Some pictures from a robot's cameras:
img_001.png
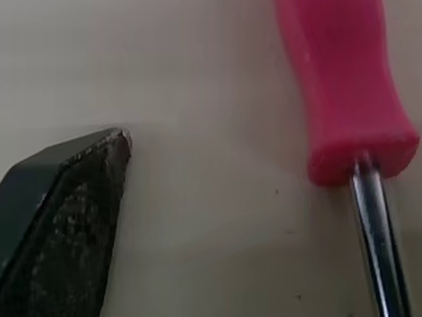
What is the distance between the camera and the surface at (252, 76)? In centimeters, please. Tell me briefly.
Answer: Around 11.1 centimeters.
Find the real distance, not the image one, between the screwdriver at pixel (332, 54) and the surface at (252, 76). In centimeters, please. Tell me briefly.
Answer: Best guess: 2.2 centimeters.
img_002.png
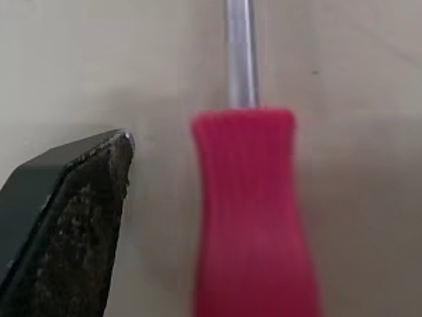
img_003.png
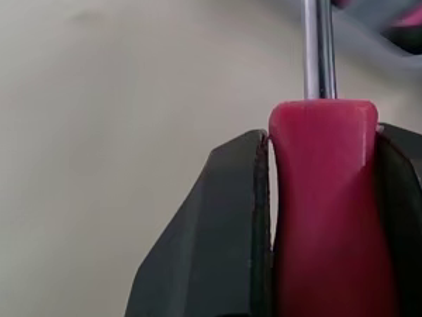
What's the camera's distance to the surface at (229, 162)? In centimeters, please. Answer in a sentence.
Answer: Its depth is about 8.6 centimeters.
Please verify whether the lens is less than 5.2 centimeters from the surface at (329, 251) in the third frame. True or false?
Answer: false
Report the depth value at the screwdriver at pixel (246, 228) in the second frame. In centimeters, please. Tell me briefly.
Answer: 8.8 centimeters, roughly.
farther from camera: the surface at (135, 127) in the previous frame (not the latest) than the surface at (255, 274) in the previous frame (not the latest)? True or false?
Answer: true
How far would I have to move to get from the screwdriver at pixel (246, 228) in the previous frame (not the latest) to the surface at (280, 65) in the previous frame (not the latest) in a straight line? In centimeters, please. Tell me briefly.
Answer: Best guess: 3.7 centimeters.
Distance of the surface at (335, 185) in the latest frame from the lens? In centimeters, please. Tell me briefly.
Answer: 8.4 centimeters or so.
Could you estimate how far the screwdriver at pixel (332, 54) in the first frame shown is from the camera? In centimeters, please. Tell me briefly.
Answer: Maybe 9.4 centimeters.
